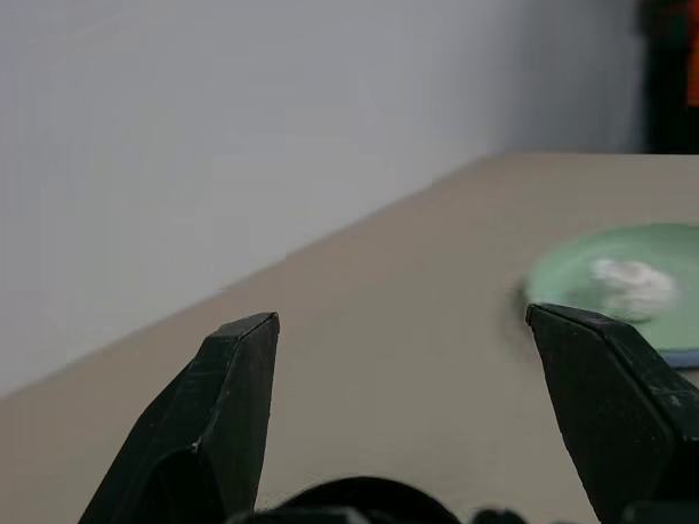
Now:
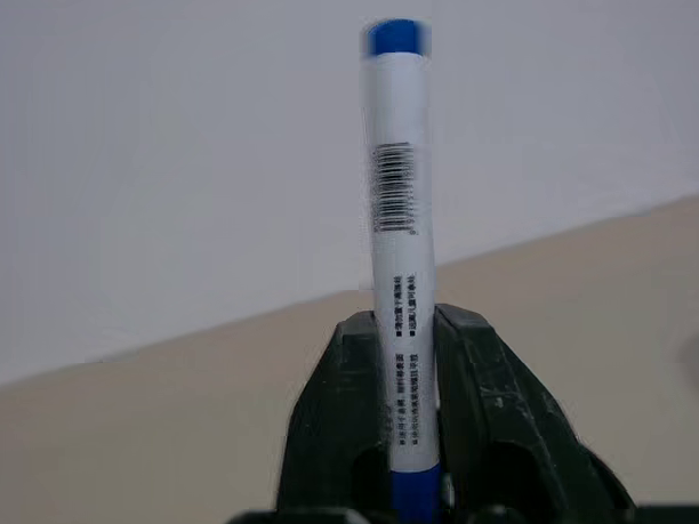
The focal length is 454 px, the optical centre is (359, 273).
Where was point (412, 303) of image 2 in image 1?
moved
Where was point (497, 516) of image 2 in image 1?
on the gripper
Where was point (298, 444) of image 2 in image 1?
on the gripper
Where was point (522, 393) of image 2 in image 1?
on the gripper
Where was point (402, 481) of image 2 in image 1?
out of view
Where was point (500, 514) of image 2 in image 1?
on the gripper
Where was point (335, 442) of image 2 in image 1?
on the gripper
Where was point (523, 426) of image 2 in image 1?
on the gripper
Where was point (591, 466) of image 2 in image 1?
on the gripper
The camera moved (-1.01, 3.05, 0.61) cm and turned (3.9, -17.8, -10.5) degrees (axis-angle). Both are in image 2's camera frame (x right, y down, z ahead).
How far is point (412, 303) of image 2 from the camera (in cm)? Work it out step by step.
Match in image 1: it moved, so can't triangulate
Depth ≈ 9.1 cm
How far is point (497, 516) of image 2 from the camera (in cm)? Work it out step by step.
Match in image 1: it moves with the camera, so can't triangulate
Depth ≈ 5.6 cm
